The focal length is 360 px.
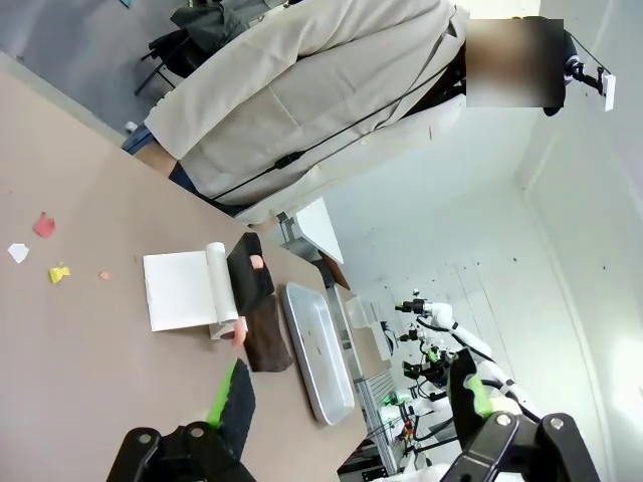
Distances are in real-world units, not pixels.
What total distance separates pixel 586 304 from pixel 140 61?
4434 mm

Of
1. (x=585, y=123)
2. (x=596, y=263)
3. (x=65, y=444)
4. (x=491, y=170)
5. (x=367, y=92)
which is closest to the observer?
(x=65, y=444)

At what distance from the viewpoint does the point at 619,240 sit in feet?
6.892

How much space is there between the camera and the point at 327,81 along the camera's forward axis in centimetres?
62.7

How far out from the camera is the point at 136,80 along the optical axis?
205.6 cm

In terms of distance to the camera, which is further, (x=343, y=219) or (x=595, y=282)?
(x=343, y=219)

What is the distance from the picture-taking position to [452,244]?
3922 millimetres

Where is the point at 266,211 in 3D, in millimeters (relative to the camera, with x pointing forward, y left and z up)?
(843, 129, 82)

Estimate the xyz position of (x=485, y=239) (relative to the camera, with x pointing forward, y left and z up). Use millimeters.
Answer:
(3805, -1842, 78)

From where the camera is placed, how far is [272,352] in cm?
67.1

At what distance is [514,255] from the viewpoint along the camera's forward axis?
11.969ft

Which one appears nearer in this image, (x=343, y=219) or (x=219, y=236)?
(x=219, y=236)

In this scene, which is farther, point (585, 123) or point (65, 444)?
point (585, 123)

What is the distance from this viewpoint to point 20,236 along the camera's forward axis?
0.862ft

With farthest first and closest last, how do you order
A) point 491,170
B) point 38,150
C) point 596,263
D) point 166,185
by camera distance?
1. point 491,170
2. point 596,263
3. point 166,185
4. point 38,150

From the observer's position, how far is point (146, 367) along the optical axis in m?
0.372

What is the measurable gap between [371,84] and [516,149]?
328.2 centimetres

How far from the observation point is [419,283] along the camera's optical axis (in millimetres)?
3937

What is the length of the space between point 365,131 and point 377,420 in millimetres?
1845

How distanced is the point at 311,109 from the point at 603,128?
2335 mm

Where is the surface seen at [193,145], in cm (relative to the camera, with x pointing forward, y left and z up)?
(62.9, 23.8, 18.8)

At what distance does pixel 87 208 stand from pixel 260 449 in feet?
1.429

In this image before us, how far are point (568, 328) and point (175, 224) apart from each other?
404.8 centimetres
